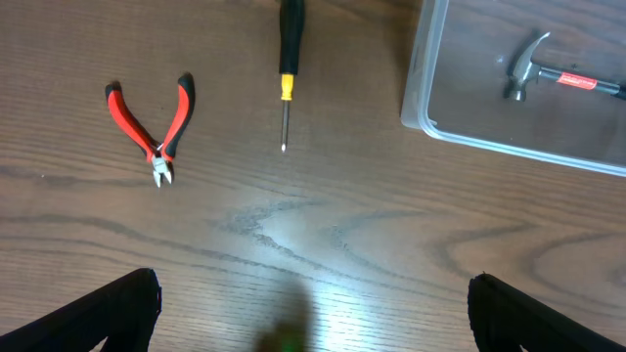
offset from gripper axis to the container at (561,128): 24.9 cm right / 2.4 cm down
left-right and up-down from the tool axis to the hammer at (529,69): 21.1 cm right / 3.0 cm up
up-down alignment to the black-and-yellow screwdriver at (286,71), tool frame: 2.9 cm up
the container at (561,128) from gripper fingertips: 34.5 cm
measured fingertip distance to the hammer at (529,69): 33.2 cm
